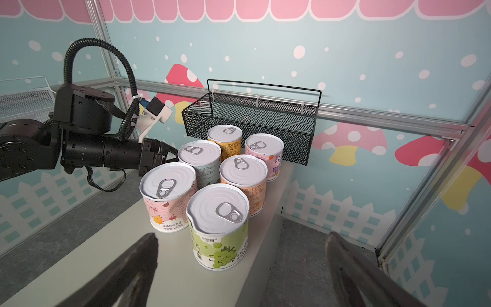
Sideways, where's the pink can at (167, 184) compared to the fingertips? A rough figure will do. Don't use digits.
ninety-nine millimetres left
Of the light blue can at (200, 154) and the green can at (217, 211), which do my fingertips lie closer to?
the green can
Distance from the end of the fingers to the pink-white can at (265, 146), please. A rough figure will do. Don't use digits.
two hundred forty-one millimetres
